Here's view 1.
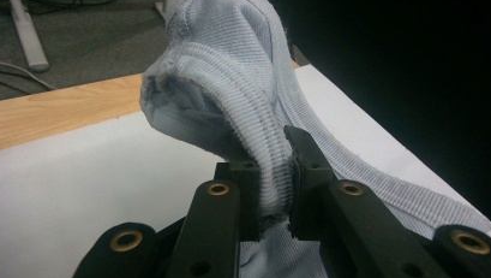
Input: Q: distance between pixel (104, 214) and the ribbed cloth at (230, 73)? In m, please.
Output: 0.235 m.
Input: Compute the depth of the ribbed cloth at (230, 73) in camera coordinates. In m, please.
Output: 0.096 m.
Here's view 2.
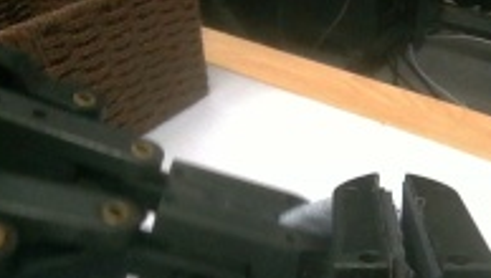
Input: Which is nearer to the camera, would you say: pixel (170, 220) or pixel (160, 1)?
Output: Pixel (170, 220).
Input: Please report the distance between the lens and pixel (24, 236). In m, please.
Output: 0.105 m.
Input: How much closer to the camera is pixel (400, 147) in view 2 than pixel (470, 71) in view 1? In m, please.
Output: 0.202 m.
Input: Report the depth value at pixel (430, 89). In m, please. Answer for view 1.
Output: 0.714 m.
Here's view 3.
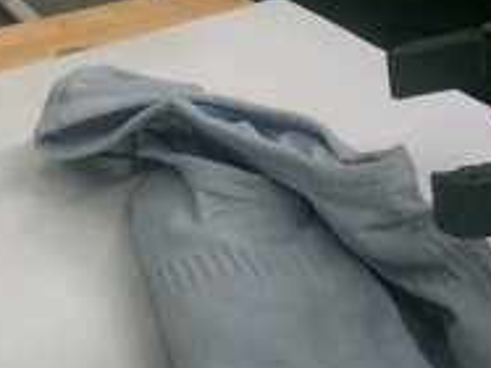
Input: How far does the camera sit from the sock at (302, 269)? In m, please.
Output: 0.250 m.
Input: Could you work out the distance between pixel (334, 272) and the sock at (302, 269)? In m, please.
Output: 0.013 m.
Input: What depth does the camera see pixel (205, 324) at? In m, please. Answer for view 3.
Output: 0.235 m.
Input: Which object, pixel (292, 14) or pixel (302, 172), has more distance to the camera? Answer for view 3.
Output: Pixel (292, 14).
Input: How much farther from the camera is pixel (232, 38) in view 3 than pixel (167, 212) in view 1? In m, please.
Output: 0.249 m.
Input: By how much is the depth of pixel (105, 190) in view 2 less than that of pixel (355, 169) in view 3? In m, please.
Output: 0.092 m.
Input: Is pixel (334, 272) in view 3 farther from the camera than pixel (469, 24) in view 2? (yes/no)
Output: No.
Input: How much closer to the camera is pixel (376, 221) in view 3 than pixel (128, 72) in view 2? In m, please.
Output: 0.214 m.
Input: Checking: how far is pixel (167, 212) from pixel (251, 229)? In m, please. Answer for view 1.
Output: 0.219 m.
